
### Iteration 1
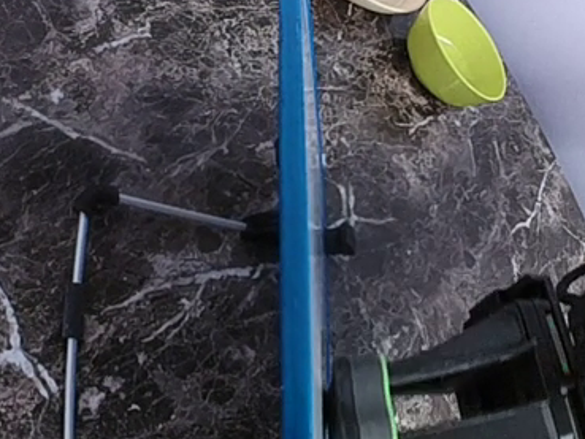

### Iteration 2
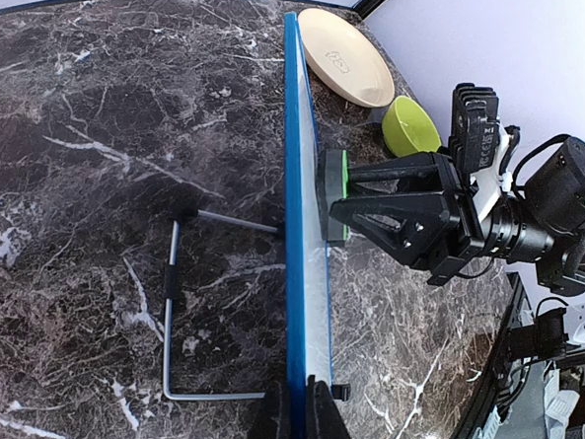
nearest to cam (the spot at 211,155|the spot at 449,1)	The spot at 211,155
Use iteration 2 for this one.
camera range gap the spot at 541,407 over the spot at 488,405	12.9 cm
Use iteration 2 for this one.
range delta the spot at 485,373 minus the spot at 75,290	26.5 cm
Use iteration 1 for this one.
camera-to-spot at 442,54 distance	43.2 cm
